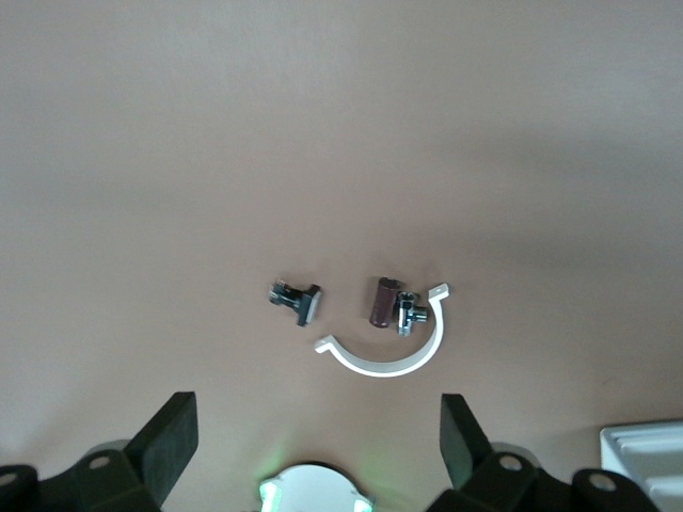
gripper tip distance to the brown clip @ x=382, y=304 = 37 centimeters.
end effector lateral offset to the black clip @ x=299, y=301 = Left 5 centimeters.
axial distance tip to the black clip @ x=299, y=301 = 38 centimeters.
